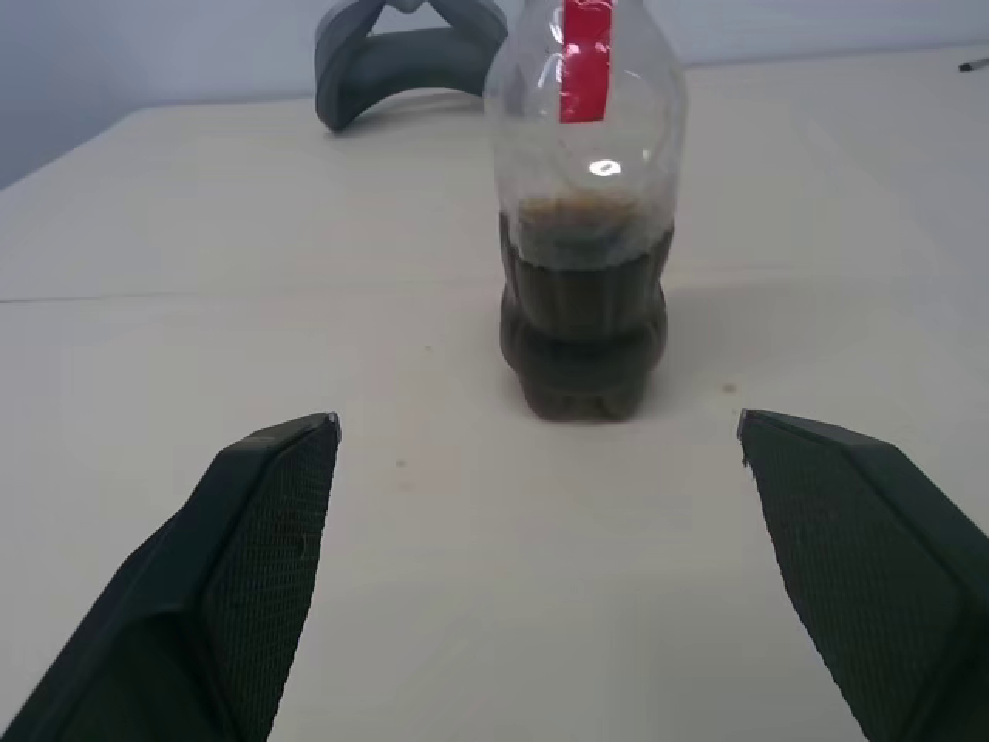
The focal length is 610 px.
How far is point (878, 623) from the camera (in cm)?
6.7
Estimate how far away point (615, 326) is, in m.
0.198
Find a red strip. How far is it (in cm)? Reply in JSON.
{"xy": [589, 85], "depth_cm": 16.2}
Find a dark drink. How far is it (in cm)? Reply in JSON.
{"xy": [581, 302], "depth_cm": 19.0}
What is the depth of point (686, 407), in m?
0.217
